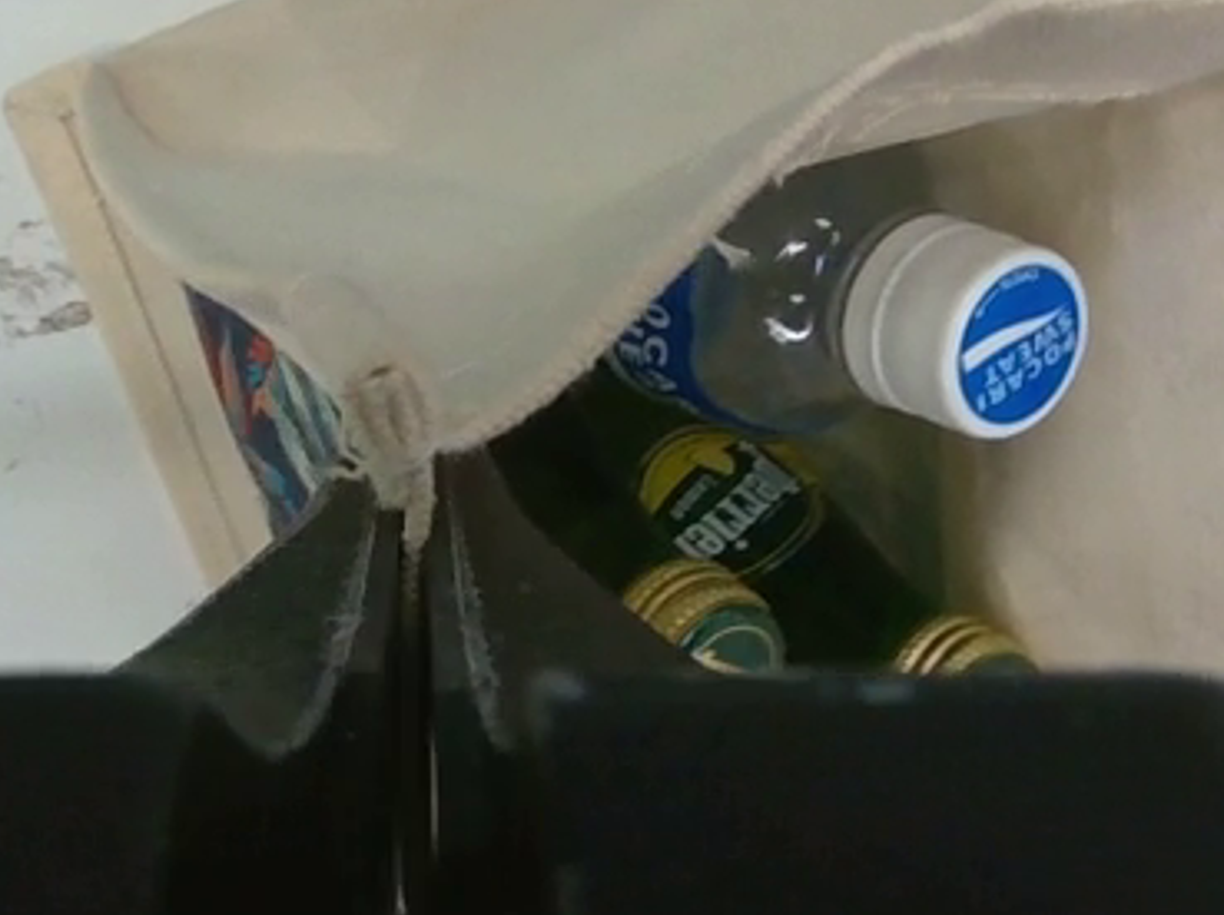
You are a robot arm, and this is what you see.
**Question:** width of the cap at (963,316) less than 0.02 m?
**Answer:** No

**Question:** Say right or left: which way should the cap at (963,316) move to be centred horizontally in this photo?
**Answer:** left

**Question:** Without touching the camera, which way should the blue-capped bottle be moved sideways so that it's centred horizontally in the frame?
**Answer:** left

